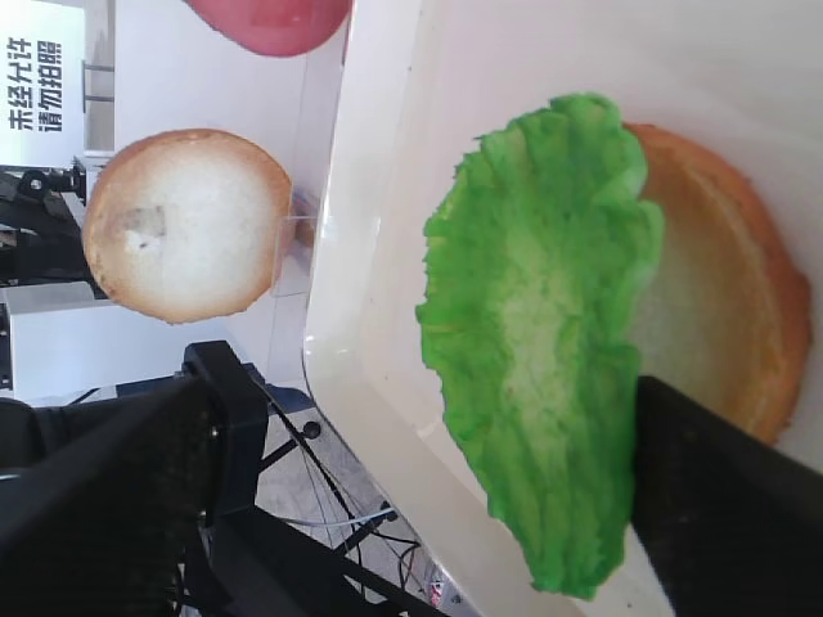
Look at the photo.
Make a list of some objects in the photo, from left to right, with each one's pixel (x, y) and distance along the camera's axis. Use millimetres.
- white paper sign: [41, 44]; 2405 mm
- bread bun: [180, 226]; 286 mm
- white tray: [423, 79]; 238 mm
- bread bun: [724, 319]; 137 mm

